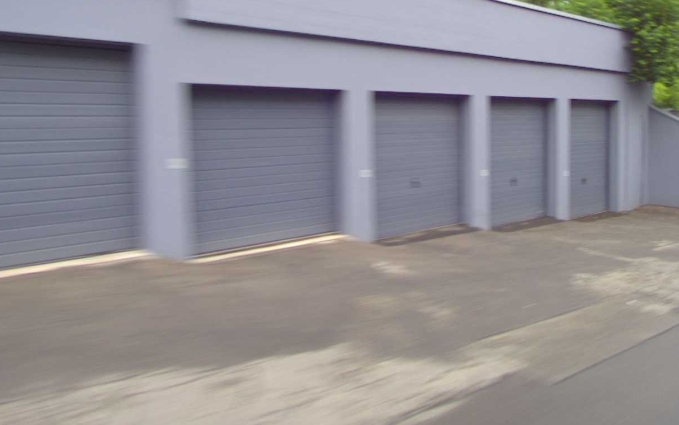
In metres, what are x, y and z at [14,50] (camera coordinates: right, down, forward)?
(-3.34, -1.61, 5.74)

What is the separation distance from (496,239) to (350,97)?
3.27 metres

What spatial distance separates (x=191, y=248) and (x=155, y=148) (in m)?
1.38

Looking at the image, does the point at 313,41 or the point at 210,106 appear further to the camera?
the point at 313,41

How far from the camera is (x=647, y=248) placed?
863 cm

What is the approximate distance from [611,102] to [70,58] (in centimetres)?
1250

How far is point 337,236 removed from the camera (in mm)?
8136

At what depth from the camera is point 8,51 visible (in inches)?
226

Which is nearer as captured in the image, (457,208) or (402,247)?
(402,247)

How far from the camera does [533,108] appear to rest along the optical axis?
456 inches

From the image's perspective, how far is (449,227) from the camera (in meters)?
9.87

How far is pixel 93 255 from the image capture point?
6393 millimetres

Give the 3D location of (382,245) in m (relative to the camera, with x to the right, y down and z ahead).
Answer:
(0.63, 0.45, 8.04)

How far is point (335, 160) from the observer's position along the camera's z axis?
8.40 metres

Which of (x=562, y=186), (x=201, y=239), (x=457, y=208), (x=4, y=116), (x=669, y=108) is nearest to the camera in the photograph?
(x=4, y=116)

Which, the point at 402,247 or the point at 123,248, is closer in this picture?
the point at 123,248

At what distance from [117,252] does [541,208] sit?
8.90 metres

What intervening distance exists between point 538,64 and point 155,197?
8.18m

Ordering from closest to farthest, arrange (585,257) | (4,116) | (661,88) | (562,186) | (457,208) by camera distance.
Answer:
(4,116) < (585,257) < (457,208) < (562,186) < (661,88)

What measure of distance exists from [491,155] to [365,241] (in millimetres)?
3956

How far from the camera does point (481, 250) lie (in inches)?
324

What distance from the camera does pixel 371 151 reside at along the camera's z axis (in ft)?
28.6

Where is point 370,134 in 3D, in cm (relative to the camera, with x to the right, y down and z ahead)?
(48, -115, 844)
